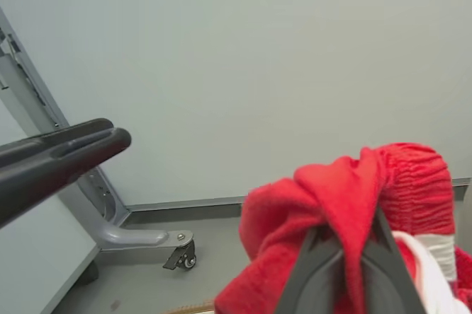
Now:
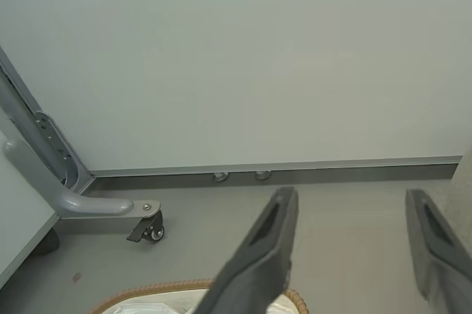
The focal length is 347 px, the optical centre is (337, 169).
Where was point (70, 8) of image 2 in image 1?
[116, 60]
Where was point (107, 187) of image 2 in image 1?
[142, 220]
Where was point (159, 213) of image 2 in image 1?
[192, 242]
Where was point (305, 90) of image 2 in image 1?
[324, 123]
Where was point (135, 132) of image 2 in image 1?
[169, 168]
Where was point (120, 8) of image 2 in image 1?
[160, 58]
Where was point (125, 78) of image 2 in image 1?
[162, 119]
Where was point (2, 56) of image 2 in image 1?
[53, 104]
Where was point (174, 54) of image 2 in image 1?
[207, 96]
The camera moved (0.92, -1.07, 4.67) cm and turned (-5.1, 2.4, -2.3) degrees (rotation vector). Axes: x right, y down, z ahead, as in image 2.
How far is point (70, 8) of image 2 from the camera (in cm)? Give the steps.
Same point in image 1: (116, 60)
Lens distortion: too large to triangulate
Depth by eye ≈ 55.6 cm
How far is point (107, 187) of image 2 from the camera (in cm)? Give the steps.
Same point in image 1: (142, 220)
Lens distortion: small
Corrected for the turn = (142, 220) rotated by (5.1, -2.4, 2.3) degrees = (123, 181)
Shift in x = 123 - 107 = 16 px
Pixels from centre = 123 - 337 = -214 px
Depth = (focal length × move right - pixels from centre × move ahead) / shift = (347 × 0.92 - (-214) × 4.67) / 16 = (319.24 - (-999.38)) / 16 = 1318.62 / 16 = 82.4 cm
